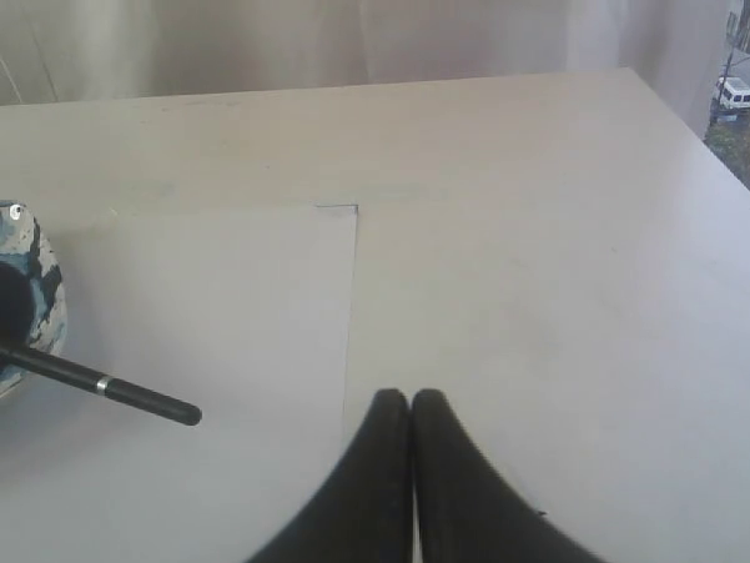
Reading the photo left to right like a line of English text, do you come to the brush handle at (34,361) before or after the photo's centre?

before

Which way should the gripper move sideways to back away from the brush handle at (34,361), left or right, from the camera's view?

right

